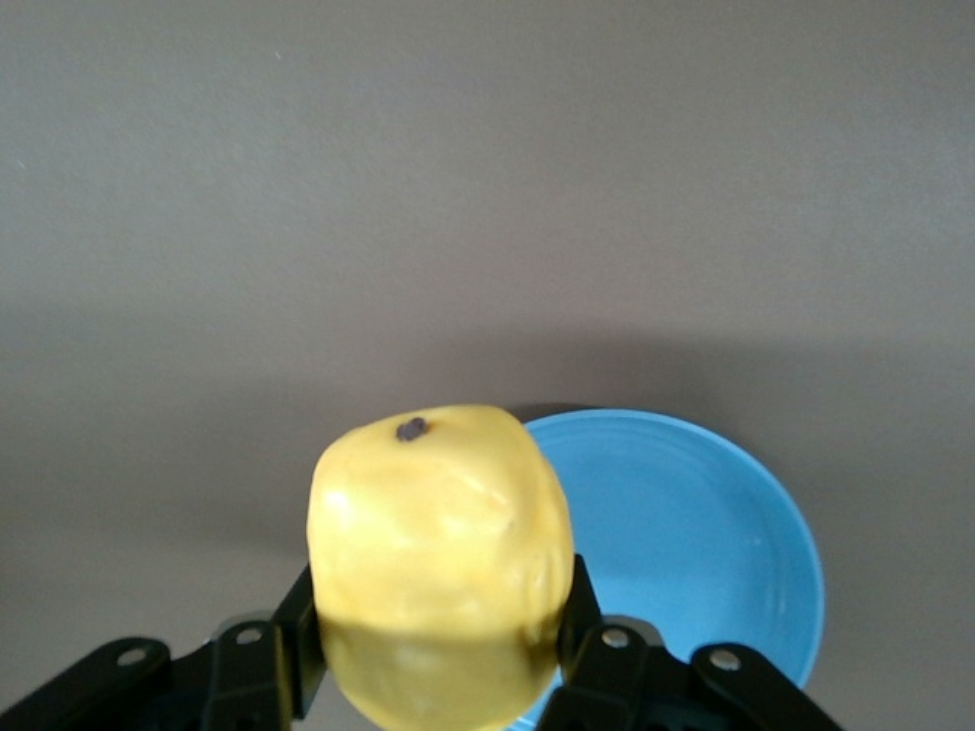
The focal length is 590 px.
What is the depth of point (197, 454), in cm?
27.6
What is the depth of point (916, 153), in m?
0.251
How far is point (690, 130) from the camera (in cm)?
25.0
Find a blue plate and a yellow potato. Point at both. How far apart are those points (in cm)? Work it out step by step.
Blue plate: at (695, 544), depth ≈ 27.5 cm
Yellow potato: at (442, 529), depth ≈ 11.2 cm
Offset in the image plane ≈ 11.7 cm
Depth offset = 27.5 - 11.2 = 16.3 cm
Total distance = √(offset in the image plane² + depth offset²) = √(11.7² + 16.3²) = 20.1 cm
